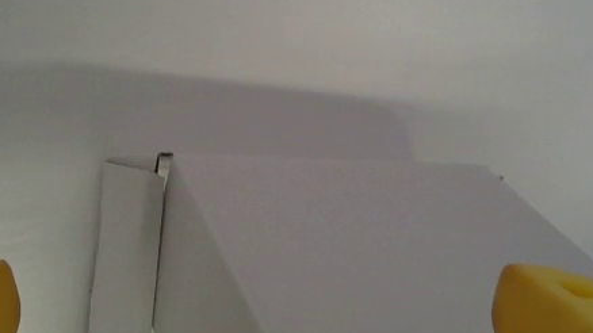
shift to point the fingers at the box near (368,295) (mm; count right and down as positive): 26, 32
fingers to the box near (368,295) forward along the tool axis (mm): 29
